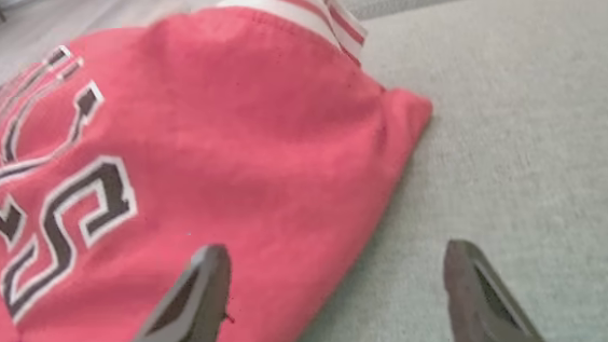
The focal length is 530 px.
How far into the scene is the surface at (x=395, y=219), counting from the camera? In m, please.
0.196m
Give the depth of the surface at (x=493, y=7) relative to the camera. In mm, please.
343mm
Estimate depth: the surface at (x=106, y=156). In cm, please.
17.0cm
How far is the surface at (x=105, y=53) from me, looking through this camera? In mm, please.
193mm
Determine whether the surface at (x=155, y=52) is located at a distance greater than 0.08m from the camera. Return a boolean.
true
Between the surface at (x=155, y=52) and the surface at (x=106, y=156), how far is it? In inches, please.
1.7in
